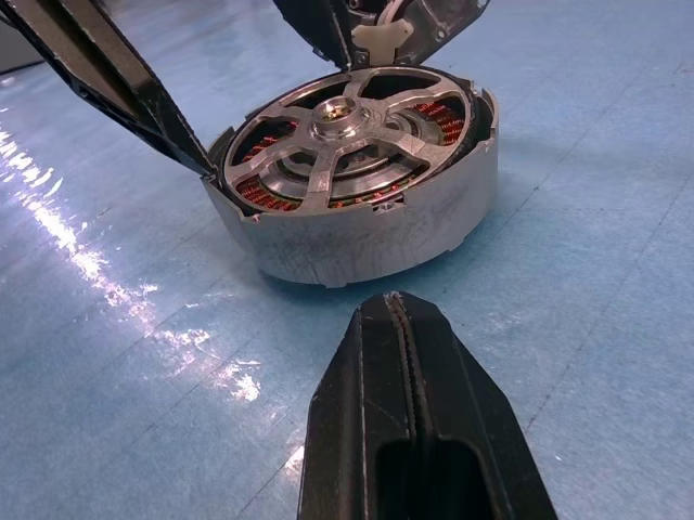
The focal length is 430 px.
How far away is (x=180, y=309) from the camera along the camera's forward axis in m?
0.148

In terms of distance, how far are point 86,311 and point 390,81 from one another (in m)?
0.143

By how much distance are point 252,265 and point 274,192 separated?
0.121 feet

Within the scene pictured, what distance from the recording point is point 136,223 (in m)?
0.200

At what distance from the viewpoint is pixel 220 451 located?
0.105 m

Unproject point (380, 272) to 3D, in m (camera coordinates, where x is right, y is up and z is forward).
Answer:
(0.011, -0.004, 0.122)

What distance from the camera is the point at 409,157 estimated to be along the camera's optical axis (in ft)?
0.381

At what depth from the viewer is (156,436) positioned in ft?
0.371

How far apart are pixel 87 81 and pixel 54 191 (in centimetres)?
17.8

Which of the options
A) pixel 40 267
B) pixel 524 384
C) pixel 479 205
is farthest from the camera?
pixel 40 267

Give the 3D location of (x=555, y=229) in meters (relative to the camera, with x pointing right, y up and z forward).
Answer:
(0.067, 0.009, 0.133)

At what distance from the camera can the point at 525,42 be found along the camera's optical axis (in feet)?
0.805

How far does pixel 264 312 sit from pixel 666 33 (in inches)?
9.46

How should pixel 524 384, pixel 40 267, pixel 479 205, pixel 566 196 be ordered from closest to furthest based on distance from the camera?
1. pixel 524 384
2. pixel 479 205
3. pixel 566 196
4. pixel 40 267

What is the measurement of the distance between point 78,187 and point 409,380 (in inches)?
9.94

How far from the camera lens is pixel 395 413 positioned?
62 millimetres

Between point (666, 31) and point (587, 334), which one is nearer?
point (587, 334)

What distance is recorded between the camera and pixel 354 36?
0.163 m

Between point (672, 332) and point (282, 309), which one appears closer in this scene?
point (672, 332)

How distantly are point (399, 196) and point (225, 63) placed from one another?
0.317 meters

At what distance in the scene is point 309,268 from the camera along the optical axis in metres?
0.123

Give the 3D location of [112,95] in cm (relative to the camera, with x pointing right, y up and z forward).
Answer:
(-6.2, 4.4, 11.4)

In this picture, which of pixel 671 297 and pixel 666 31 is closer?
pixel 671 297
